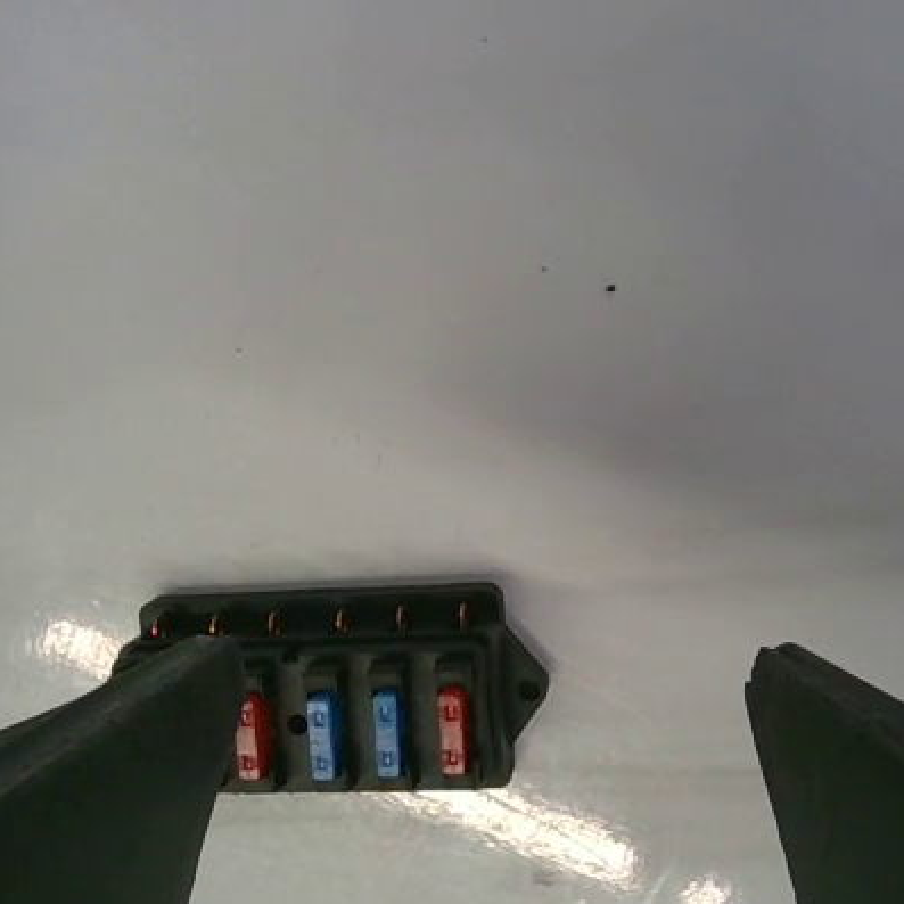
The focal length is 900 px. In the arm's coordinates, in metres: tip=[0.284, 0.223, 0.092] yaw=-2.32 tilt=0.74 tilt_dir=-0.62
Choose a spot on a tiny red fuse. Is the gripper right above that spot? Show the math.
Tiny red fuse: pixel (452, 695)
Where the gripper would land: (528, 578)
Gap right in the picture ~ -0.013 m
Gap up in the picture ~ -0.021 m
Picture right, in the arm's axes = (cos(yaw), sin(yaw)) = (cos(-2.32), sin(-2.32)) = (-0.681, -0.732)
Picture up, in the arm's axes = (-sin(yaw), cos(yaw)) = (0.732, -0.681)
Move = gap right * picture right + gap up * picture up = -0.013 * (-0.681, -0.732) + (-0.021) * (0.732, -0.681) = (-0.007, 0.024) m
Goal = tip + move = (0.284, 0.223) + (-0.007, 0.024) = (0.277, 0.247) m
Distance to move = sqrt((-0.007)**2 + 0.024**2) = 0.025 m
Lined up (within 0.02 m)? 0.025 >= 0.02, so no
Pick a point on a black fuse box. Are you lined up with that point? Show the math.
Black fuse box: pixel (381, 688)
Where the gripper would land: (528, 578)
Gap right in the picture ~ -0.030 m
Gap up in the picture ~ -0.021 m
Picture right, in the arm's axes = (cos(yaw), sin(yaw)) = (cos(-2.32), sin(-2.32)) = (-0.681, -0.732)
Picture up, in the arm's axes = (-sin(yaw), cos(yaw)) = (0.732, -0.681)
Move = gap right * picture right + gap up * picture up = -0.030 * (-0.681, -0.732) + (-0.021) * (0.732, -0.681) = (0.005, 0.036) m
Goal = tip + move = (0.284, 0.223) + (0.005, 0.036) = (0.289, 0.259) m
Distance to move = sqrt(0.005**2 + 0.036**2) = 0.036 m
Lined up (within 0.02 m)? 0.036 >= 0.02, so no
